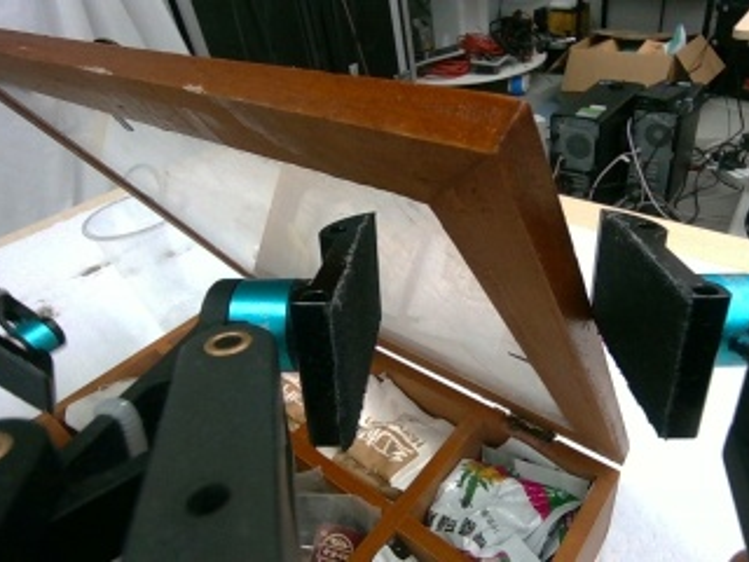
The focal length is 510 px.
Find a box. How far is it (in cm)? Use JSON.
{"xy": [621, 55], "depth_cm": 229.2}
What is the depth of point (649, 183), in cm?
168.5
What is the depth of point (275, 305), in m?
0.09
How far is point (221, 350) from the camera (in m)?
0.07
